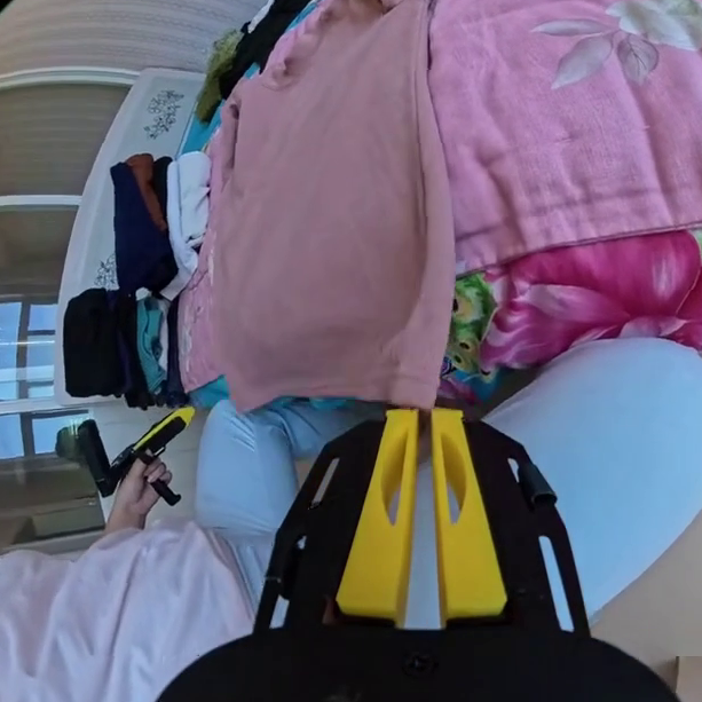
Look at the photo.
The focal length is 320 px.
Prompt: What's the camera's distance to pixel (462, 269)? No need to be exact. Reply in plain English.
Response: Seen from the camera, pixel (462, 269) lies at a depth of 21 centimetres.

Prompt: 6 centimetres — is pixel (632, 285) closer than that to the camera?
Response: no

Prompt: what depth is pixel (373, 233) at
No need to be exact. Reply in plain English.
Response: The range from the camera to pixel (373, 233) is 25 centimetres.

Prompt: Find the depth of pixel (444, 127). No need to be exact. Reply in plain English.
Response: Pixel (444, 127) sits 20 centimetres from the camera.

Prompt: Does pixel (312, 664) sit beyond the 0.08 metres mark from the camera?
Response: no

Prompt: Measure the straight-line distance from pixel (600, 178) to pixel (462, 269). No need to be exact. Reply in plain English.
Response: The segment joining pixel (600, 178) and pixel (462, 269) has a length of 11 centimetres.

